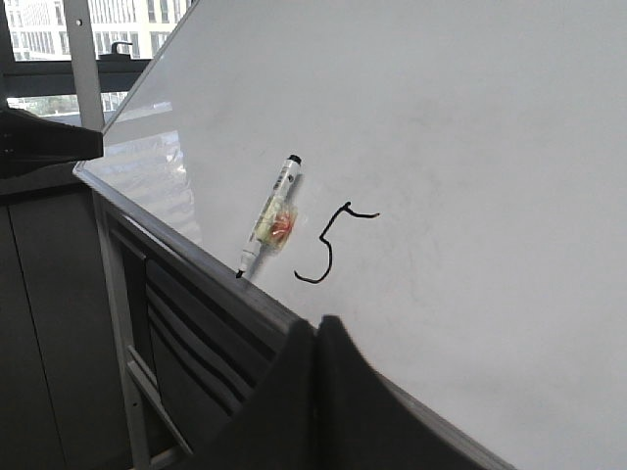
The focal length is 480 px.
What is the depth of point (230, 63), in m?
0.705
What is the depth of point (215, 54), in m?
0.753
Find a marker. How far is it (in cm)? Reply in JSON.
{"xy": [290, 170], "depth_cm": 47.5}
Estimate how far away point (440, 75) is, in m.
0.434
